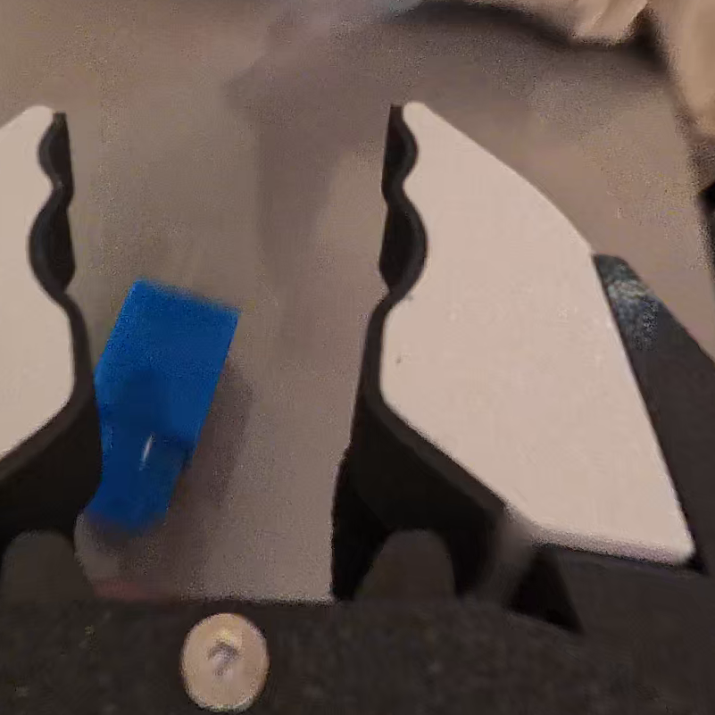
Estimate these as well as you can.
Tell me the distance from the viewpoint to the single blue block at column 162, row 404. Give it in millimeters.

Its depth is about 187 millimeters.

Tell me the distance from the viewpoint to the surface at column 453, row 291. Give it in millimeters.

Its depth is about 89 millimeters.

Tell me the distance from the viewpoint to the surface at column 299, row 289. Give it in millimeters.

Its depth is about 245 millimeters.

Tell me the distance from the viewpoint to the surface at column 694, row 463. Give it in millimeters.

Its depth is about 77 millimeters.

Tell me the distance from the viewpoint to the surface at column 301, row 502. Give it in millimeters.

Its depth is about 221 millimeters.

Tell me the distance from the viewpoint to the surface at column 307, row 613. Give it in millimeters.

Its depth is about 58 millimeters.

